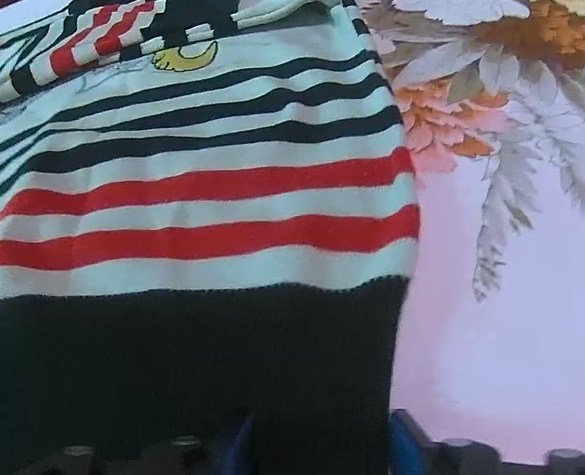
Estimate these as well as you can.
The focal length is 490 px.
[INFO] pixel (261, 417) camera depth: 153 millimetres.
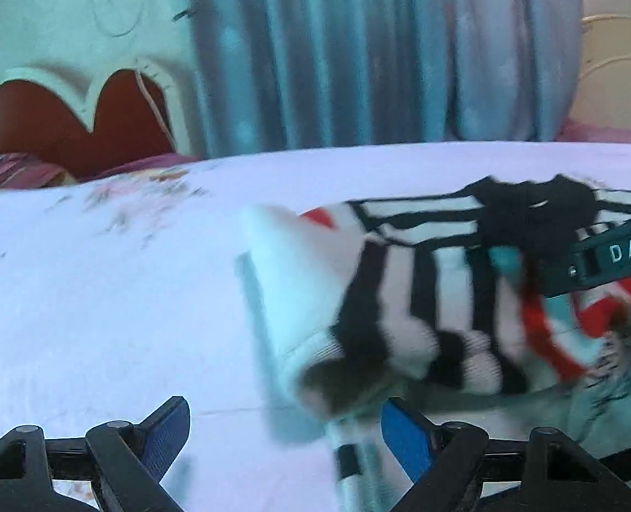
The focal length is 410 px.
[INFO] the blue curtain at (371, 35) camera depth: 1311 millimetres.
